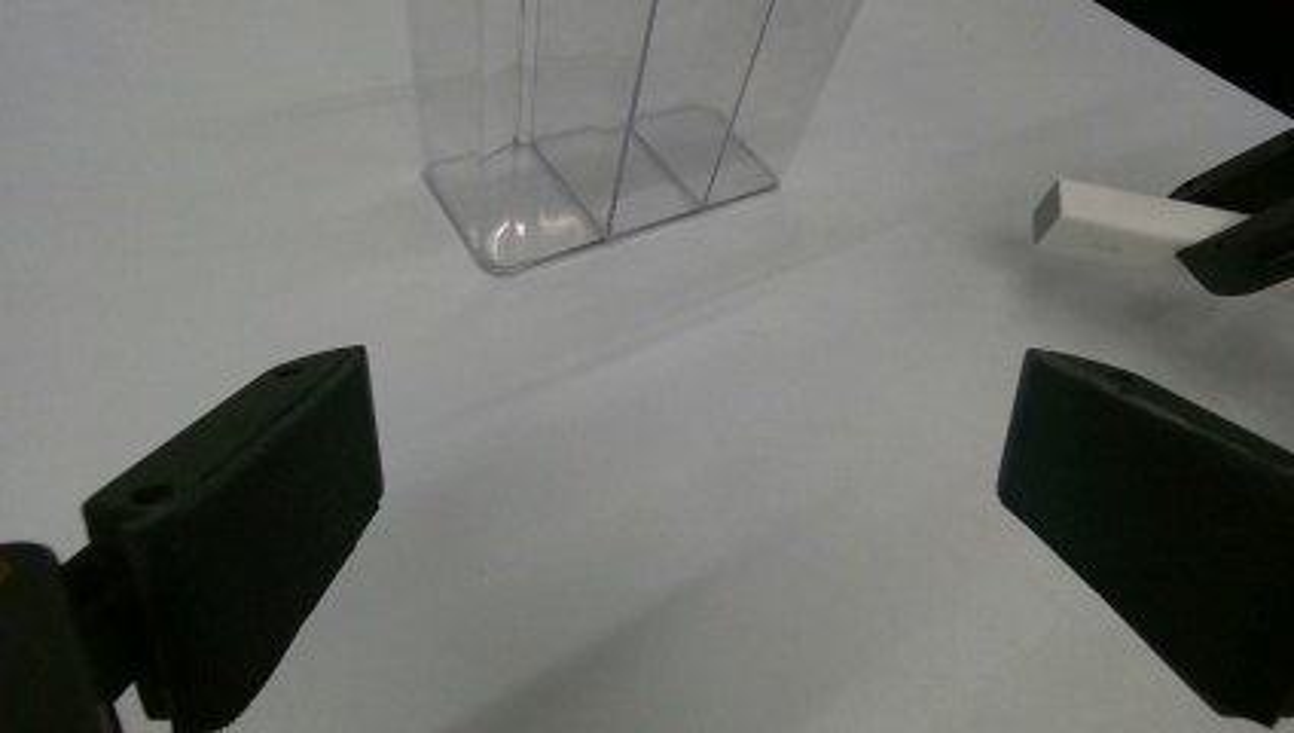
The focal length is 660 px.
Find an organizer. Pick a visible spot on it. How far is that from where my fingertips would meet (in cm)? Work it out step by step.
Where the fingertips would meet: pixel (706, 378), depth: about 11.2 cm
Organizer: pixel (611, 111), depth: about 18.2 cm
Ahead = object depth - fingertip depth = 18.2 - 11.2 = 7.0 cm
Right of the fingertips: about -2.0 cm
Down from the fingertips: about -7.2 cm
Distance = sqrt(ahead^2 + right^2 + down^2) = sqrt(7.0^2 + (-2.0)^2 + (-7.2)^2) = 10.2 cm
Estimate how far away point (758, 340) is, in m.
0.214
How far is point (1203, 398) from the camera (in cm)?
23.8
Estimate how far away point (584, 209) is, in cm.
20.9
